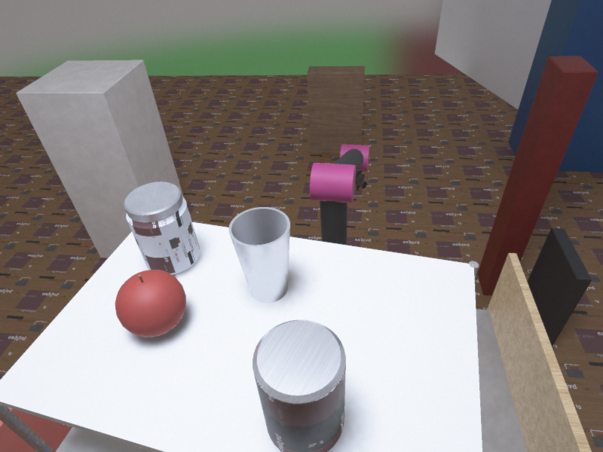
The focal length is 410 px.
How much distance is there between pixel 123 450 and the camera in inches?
20.97

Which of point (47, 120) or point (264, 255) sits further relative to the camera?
point (47, 120)

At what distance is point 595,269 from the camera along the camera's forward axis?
232.0 cm

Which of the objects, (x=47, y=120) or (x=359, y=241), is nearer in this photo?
(x=47, y=120)

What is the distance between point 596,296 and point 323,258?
2.25 m

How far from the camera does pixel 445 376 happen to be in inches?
16.55

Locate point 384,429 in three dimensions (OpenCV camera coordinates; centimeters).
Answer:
(7.7, 19.0, 38.3)

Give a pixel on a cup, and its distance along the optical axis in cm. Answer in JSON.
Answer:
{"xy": [263, 258], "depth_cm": 44.4}

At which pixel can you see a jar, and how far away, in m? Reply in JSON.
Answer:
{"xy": [162, 227], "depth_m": 0.492}

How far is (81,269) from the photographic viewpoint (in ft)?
8.32

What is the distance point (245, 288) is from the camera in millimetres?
525

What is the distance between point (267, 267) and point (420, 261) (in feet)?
0.71

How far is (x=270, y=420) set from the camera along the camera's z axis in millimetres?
340

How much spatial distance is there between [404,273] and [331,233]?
0.42 metres

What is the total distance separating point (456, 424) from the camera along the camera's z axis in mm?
383

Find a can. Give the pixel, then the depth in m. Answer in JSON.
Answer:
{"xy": [301, 385], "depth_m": 0.304}

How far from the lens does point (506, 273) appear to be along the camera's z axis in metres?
1.13

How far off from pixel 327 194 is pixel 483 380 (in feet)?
2.22

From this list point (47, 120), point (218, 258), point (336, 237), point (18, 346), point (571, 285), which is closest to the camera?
point (218, 258)

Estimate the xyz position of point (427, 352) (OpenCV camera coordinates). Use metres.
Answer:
(0.135, 0.136, 0.442)
